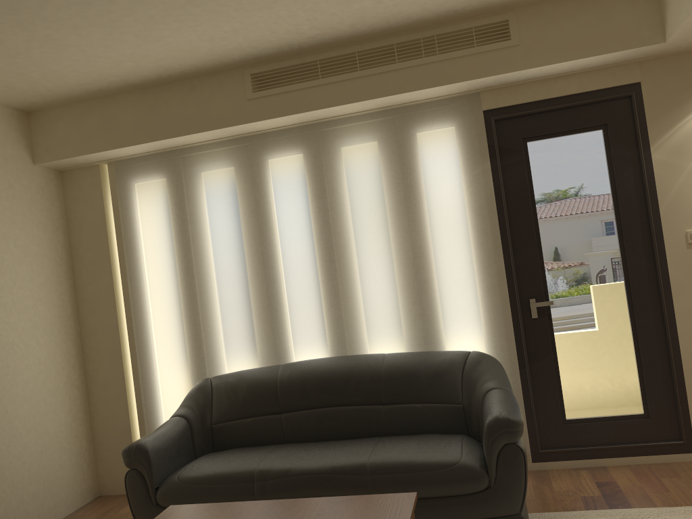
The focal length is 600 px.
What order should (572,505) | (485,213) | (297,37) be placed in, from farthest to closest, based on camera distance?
1. (485,213)
2. (297,37)
3. (572,505)

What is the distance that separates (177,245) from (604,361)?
3.16 metres

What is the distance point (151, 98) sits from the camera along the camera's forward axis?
4.31 m

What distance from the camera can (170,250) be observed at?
458cm

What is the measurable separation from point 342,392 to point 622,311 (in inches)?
75.9

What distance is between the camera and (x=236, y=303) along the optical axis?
447 centimetres

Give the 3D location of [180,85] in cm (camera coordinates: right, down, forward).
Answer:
(-118, -124, 426)

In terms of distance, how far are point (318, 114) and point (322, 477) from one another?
2.37 metres

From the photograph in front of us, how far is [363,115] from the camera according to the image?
4268 mm

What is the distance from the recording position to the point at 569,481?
3766 mm

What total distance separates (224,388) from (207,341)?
522 mm

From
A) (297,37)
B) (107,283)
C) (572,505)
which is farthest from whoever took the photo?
(107,283)

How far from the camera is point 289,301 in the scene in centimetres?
438

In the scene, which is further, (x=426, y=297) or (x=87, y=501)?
(x=87, y=501)

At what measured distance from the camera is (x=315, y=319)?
4.34 m

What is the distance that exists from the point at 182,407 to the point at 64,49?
2.40 meters

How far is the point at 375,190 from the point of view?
4.25 metres

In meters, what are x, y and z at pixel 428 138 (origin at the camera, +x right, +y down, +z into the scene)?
(0.58, -0.84, 4.17)

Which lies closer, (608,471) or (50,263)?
(608,471)

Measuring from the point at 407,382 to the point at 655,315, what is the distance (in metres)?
1.68

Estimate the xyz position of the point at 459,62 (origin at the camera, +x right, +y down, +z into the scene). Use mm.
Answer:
(728, -1267, 3853)

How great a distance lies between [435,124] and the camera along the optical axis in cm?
416
